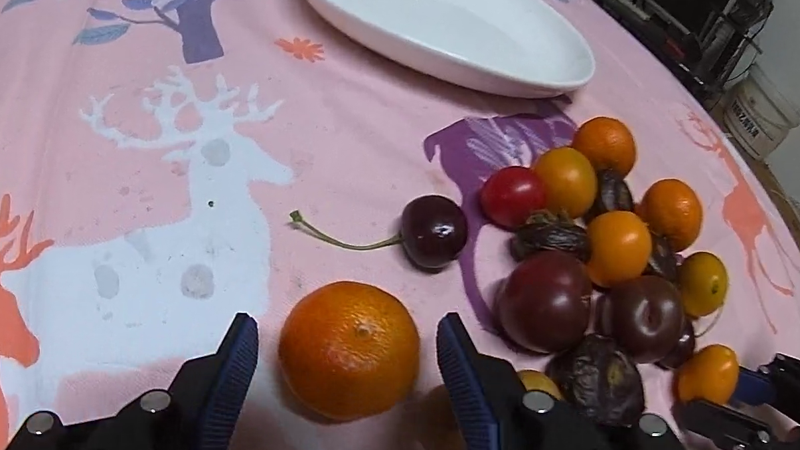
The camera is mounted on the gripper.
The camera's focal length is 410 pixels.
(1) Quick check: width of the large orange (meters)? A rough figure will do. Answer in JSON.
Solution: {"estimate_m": 0.04}
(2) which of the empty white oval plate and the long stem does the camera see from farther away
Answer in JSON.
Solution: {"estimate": "empty white oval plate"}
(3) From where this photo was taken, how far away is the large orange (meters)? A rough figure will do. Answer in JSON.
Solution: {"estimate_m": 0.11}
